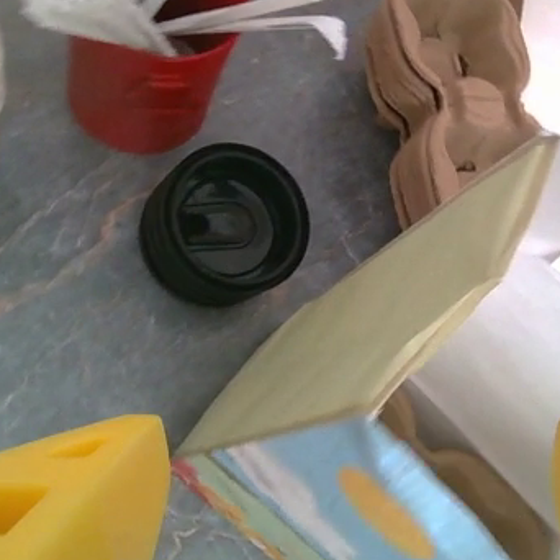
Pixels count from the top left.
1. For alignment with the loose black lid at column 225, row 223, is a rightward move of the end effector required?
no
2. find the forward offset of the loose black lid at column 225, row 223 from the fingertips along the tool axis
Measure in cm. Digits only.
26.7
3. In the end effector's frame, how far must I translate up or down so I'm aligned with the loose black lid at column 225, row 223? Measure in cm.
10.2 down
